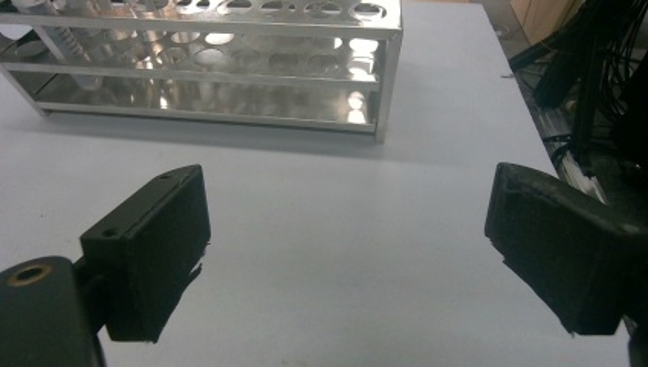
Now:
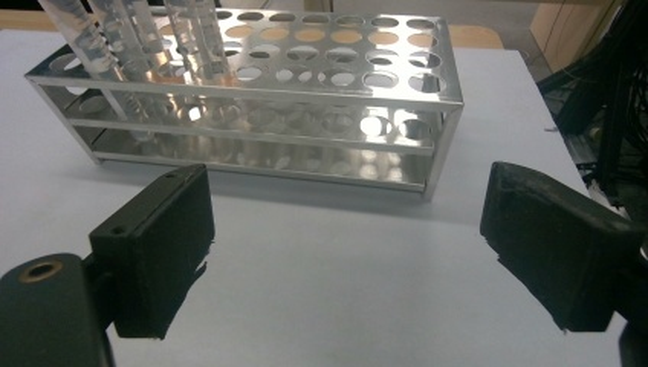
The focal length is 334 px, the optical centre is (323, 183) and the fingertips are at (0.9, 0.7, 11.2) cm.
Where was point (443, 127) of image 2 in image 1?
[386, 57]
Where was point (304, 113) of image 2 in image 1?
[253, 49]
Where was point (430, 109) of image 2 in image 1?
[372, 37]
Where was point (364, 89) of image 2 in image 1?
[308, 18]
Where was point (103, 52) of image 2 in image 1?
out of view
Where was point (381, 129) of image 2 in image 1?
[329, 64]
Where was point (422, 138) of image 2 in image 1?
[370, 74]
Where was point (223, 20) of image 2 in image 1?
out of view
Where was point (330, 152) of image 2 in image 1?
[283, 93]
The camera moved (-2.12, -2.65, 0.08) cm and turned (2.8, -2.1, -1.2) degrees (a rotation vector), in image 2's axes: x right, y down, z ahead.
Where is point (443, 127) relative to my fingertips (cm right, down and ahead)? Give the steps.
Match in image 1: (386, 57)
Lens distortion: small
Corrected for the turn = (386, 57) rotated by (-2.8, 2.1, 1.2) degrees = (400, 76)
Parallax in y = 76 - 127 = -51 px
Pixels from centre = 76 - 183 = -107 px
Depth = (focal length · move down - pixels from centre · move ahead) / parallax = (334 · (-2.65) - (-107) · 0.08) / (-51) = (-885.1 - (-8.56)) / (-51) = -876.54 / (-51) = 17.2 cm
Right of the camera = (x - centre x) · depth / focal length = (443 - 323) · 17.2 / 334 = 6.2 cm
Down from the camera = (y - centre y) · depth / focal length = (127 - 183) · 17.2 / 334 = -2.9 cm
Offset = (right, down, depth) - fingertips = (6.2, -2.9, 17.2) - (0.9, 0.7, 11.2) = (5.3, -3.6, 6.0) cm
Would closing now pinch that exact spot? no
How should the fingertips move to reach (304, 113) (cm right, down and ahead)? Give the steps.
Match in image 1: (253, 49)
Lens distortion: small
Corrected for the turn = (253, 49) rotated by (-2.8, 2.1, 1.2) degrees = (269, 67)
Parallax in y = 67 - 113 = -46 px
Pixels from centre = 67 - 183 = -116 px
Depth = (focal length · move down - pixels from centre · move ahead) / parallax = (334 · (-2.65) - (-116) · 0.08) / (-46) = (-885.1 - (-9.28)) / (-46) = -875.82 / (-46) = 19.0 cm
Right of the camera = (x - centre x) · depth / focal length = (304 - 323) · 19.0 / 334 = -1.1 cm
Down from the camera = (y - centre y) · depth / focal length = (113 - 183) · 19.0 / 334 = -4.0 cm
Offset = (right, down, depth) - fingertips = (-1.1, -4.0, 19.0) - (0.9, 0.7, 11.2) = (-2.0, -4.7, 7.8) cm
Would closing now pinch that exact spot? no
